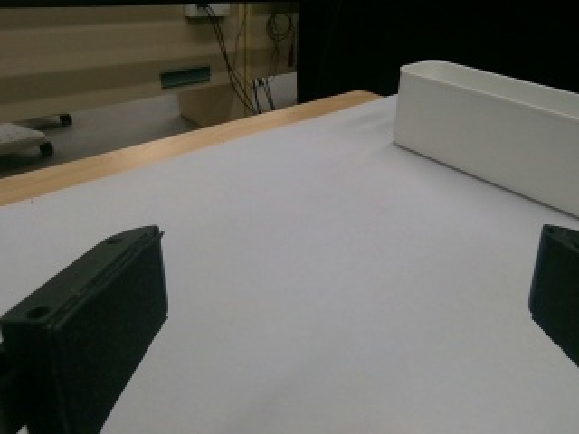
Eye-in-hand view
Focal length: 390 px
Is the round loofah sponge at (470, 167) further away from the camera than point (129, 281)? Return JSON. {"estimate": null}
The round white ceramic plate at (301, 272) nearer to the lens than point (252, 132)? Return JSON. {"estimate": null}
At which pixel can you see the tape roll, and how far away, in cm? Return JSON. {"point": null, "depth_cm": null}
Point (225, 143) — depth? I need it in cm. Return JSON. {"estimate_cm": 48.4}
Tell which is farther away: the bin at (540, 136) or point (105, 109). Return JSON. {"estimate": "point (105, 109)"}
